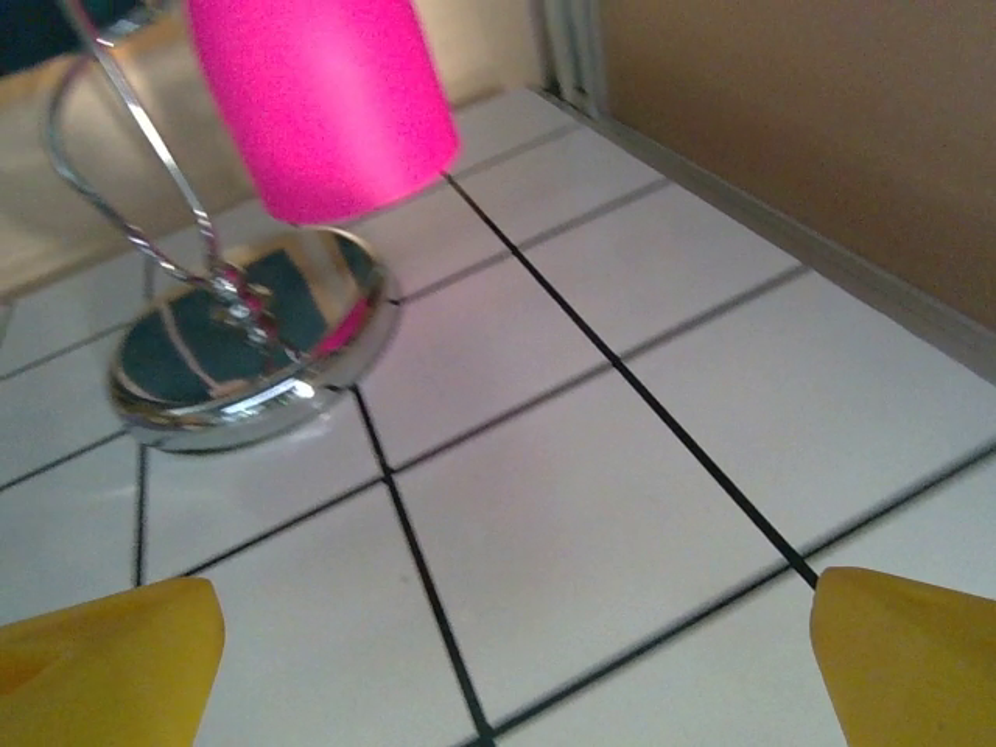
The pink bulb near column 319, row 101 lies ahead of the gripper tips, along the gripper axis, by 14.9 centimeters.
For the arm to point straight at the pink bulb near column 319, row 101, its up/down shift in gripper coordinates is 6.5 centimeters up.
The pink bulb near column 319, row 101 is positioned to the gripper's left.
